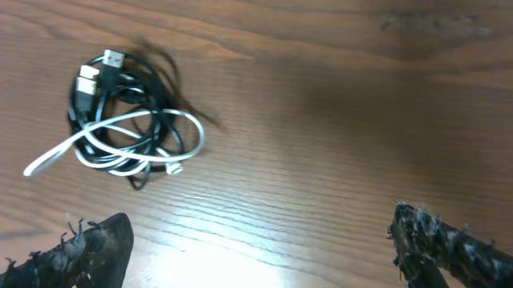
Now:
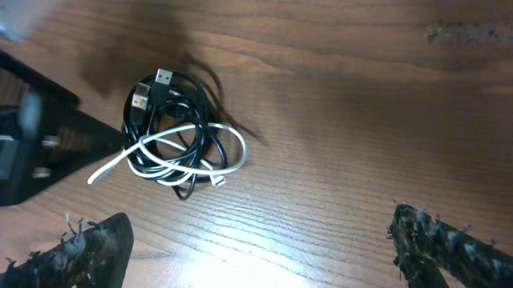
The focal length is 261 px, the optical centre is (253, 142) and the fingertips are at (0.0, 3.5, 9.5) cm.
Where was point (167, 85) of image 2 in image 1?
[117, 68]
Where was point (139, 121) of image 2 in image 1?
[87, 107]
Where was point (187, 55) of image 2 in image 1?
[141, 37]
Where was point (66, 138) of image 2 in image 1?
out of view
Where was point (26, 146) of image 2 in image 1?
out of view
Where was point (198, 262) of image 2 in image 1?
[156, 254]
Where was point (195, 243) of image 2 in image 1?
[152, 235]
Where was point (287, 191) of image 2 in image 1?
[246, 178]
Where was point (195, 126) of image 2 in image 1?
[149, 112]
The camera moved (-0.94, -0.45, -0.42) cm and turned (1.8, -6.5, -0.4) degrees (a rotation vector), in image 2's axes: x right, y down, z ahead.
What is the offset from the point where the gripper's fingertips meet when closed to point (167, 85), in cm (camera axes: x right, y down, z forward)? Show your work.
Same point in image 1: (117, 68)
Lens distortion: small
With the camera's turn undone = (117, 68) rotated by (-1.8, 6.5, 0.4) degrees = (154, 79)
Disparity in x = 154 − 167 = -13 px
Pixels from centre = 154 − 253 = -99 px
Depth = (focal length × move right − pixels from centre × move ahead) / disparity = (261 × (-0.94) − (-99) × (-0.42)) / (-13) = (-245.34 − 41.58) / (-13) = -286.92 / (-13) = 22.1 cm
Right of the camera = (x − centre x) × depth / focal length = (167 − 253) × 22.1 / 261 = -7.3 cm
Down from the camera = (y − centre y) × depth / focal length = (85 − 142) × 22.1 / 261 = -4.8 cm
From the fingertips = (right, down, depth) − fingertips = (-7.3, -4.8, 22.1) − (0.0, 3.5, 9.5) = (-7.3, -8.3, 12.6) cm
Between the fingers? no
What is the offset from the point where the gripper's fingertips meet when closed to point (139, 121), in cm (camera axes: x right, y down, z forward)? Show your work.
Same point in image 1: (87, 107)
Lens distortion: small, but the point shifts too little to triangulate reliably
Depth by eye ≈ 22.8 cm
Right of the camera = (x − centre x) × depth / focal length = (139 − 253) × 22.8 / 261 = -10.0 cm
Down from the camera = (y − centre y) × depth / focal length = (121 − 142) × 22.8 / 261 = -1.8 cm
From the fingertips = (right, down, depth) − fingertips = (-10.0, -1.8, 22.8) − (0.0, 3.5, 9.5) = (-10.0, -5.3, 13.3) cm
Between the fingers? no
